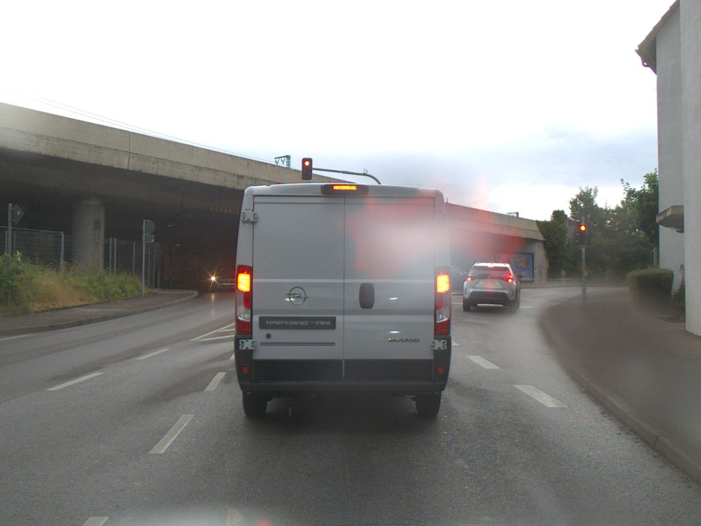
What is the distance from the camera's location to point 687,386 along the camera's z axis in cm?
837

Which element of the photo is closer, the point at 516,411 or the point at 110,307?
the point at 516,411

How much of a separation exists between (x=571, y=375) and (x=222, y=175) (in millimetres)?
31302

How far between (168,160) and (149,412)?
30.4 meters

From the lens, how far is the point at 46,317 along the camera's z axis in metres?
19.6

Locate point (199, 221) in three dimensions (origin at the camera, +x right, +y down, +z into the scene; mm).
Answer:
(-10225, -2648, 49486)

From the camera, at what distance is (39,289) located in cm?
2220

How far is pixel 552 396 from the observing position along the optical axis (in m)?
8.62

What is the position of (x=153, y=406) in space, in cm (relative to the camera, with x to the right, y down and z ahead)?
(-215, 149, 798)

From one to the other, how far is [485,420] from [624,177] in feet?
95.0

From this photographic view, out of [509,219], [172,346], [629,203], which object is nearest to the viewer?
[172,346]

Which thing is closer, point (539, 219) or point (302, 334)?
point (302, 334)

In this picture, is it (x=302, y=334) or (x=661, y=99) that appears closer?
(x=302, y=334)

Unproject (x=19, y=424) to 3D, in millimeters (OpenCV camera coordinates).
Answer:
(-3177, 1481, 7062)

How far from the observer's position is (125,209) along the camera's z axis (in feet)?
140

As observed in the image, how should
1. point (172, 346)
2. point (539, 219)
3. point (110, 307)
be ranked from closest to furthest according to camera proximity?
1. point (172, 346)
2. point (110, 307)
3. point (539, 219)

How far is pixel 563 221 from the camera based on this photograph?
74280mm

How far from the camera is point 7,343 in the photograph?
1476cm

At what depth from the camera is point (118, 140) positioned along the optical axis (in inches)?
1353

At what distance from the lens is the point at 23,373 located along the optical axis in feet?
34.5

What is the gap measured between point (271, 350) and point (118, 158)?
3005 centimetres

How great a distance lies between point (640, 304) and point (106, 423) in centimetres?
1831

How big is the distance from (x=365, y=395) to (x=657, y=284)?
16.6m
